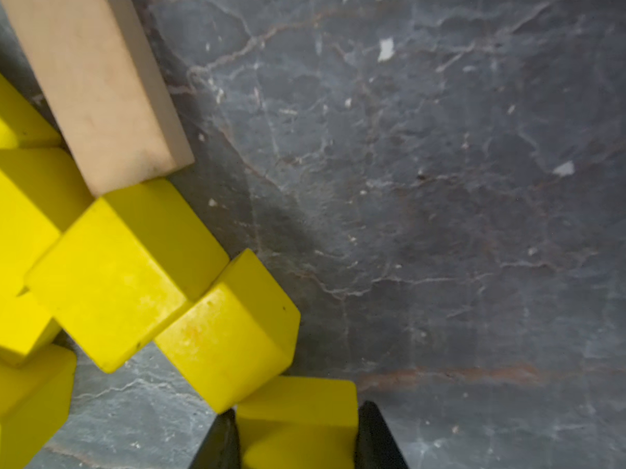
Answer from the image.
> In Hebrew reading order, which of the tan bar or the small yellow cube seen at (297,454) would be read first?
the small yellow cube
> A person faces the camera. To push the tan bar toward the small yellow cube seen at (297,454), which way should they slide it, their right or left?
left
